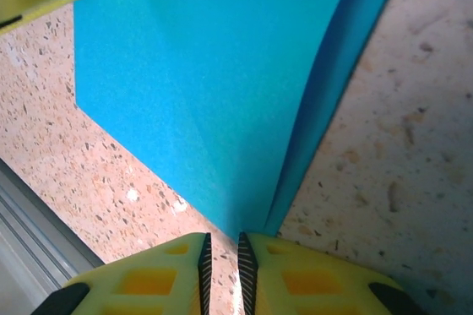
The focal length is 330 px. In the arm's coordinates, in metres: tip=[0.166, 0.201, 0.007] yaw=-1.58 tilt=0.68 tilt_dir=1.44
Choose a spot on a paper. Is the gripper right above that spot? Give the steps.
Paper: at (230, 63)
Where the gripper would land: (234, 241)
Gap right in the picture ≈ -0.001 m
Gap up in the picture ≈ 0.051 m
Picture right, in the arm's axes = (cos(yaw), sin(yaw)) = (cos(-1.58), sin(-1.58)) = (-0.009, -1.000)
Picture up, in the arm's axes = (-sin(yaw), cos(yaw)) = (1.000, -0.009)
Move = gap right × picture right + gap up × picture up = -0.001 × (-0.009, -1.000) + 0.051 × (1.000, -0.009) = (0.051, 0.001) m
Goal = tip + move = (0.166, 0.201) + (0.051, 0.001) = (0.217, 0.202) m
Distance to move = √(0.051² + 0.001²) = 0.051 m
Lined up (within 0.02 m)? 0.051 ≥ 0.02, so no
